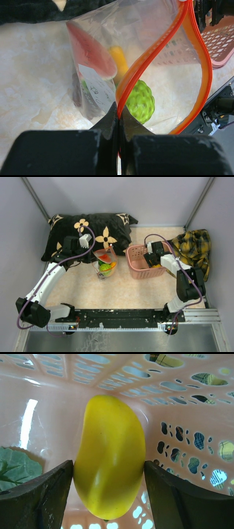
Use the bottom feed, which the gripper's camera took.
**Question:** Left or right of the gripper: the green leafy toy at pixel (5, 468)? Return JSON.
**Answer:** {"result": "left"}

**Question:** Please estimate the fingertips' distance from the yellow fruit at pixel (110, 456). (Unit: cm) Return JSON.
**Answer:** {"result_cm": 3.3}

